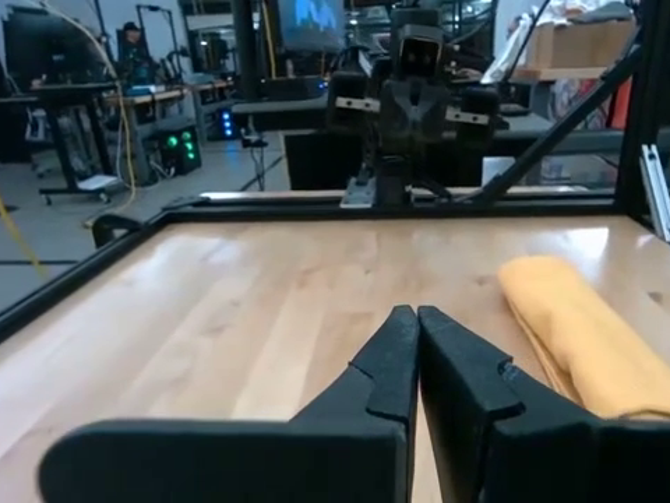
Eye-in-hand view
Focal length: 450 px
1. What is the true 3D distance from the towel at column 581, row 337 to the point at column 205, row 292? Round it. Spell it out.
thirty-nine centimetres
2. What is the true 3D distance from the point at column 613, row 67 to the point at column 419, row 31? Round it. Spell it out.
thirty-one centimetres
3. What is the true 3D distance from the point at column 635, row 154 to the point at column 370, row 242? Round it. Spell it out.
forty centimetres
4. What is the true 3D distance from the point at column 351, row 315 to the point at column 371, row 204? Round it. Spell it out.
thirty centimetres
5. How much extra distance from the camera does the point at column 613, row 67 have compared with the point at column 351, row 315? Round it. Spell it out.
fourteen centimetres
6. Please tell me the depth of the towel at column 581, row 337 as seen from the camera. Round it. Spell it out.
thirty centimetres
